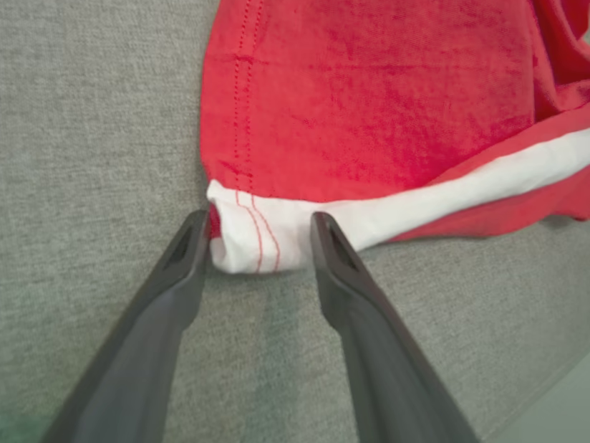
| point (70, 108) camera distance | 93 mm. |
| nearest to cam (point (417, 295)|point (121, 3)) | Point (121, 3). |
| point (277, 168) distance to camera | 122 mm. |
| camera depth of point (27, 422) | 71 mm. |
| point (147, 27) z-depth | 116 mm. |
